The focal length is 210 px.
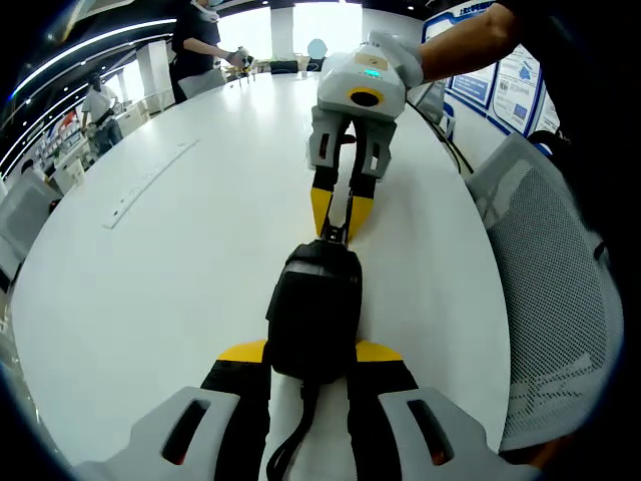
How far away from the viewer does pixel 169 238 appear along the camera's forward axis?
219 mm

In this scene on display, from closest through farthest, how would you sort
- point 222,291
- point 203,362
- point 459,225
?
point 203,362
point 222,291
point 459,225

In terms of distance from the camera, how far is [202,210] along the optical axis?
0.249 meters

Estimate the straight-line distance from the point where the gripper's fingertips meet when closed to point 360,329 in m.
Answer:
0.060

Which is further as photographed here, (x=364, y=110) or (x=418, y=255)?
(x=418, y=255)

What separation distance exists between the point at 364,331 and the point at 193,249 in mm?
196

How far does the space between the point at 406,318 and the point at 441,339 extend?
0.042m

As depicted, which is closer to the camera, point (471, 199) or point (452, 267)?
point (452, 267)

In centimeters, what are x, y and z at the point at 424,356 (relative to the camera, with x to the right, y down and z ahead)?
(9.2, 9.7, 14.6)

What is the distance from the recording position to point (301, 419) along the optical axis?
0.113 metres

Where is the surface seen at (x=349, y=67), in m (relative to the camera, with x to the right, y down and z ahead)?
(0.024, -0.128, 0.114)

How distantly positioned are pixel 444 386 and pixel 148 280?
1.035ft

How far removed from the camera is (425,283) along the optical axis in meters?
0.192

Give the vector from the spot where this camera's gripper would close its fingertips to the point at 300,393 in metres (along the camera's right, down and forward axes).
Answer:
(-0.015, 0.051, 0.011)

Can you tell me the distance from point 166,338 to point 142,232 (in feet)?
0.545

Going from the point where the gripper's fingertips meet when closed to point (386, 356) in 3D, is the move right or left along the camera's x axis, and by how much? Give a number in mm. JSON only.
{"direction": "right", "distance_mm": 31}

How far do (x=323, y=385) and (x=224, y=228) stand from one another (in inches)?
7.57

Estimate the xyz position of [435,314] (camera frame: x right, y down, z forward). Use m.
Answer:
(0.113, 0.067, 0.170)

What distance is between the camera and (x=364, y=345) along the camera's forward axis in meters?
0.102

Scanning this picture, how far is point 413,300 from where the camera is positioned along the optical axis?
18.0 cm

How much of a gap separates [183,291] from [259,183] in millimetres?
177

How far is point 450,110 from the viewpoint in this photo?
6.632 feet

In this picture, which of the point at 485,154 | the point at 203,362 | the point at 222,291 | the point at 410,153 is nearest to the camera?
the point at 203,362

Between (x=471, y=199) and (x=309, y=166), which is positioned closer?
(x=309, y=166)

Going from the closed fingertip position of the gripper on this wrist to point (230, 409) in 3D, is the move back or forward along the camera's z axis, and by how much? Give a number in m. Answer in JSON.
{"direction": "back", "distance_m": 0.066}

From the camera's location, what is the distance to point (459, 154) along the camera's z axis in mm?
2037

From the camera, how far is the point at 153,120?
2.142ft
